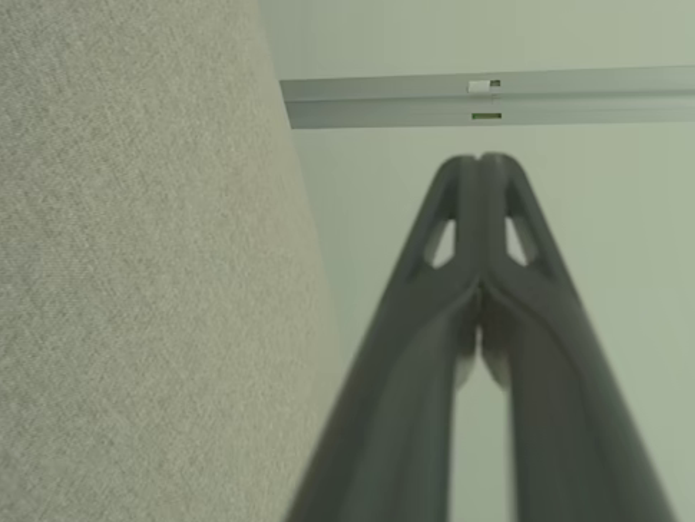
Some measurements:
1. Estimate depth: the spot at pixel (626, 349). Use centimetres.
Maybe 102.1 cm.
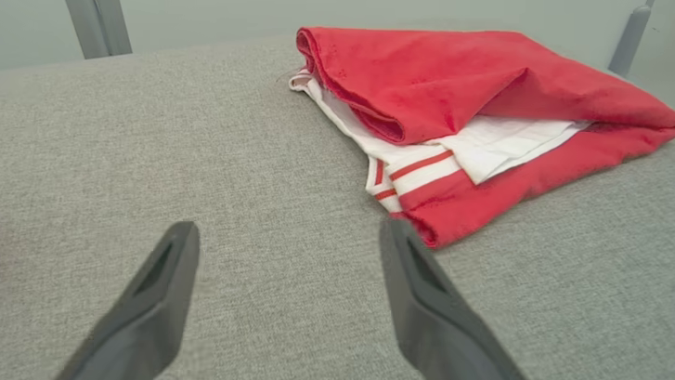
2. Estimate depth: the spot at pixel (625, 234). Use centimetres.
Maybe 24.9 cm.
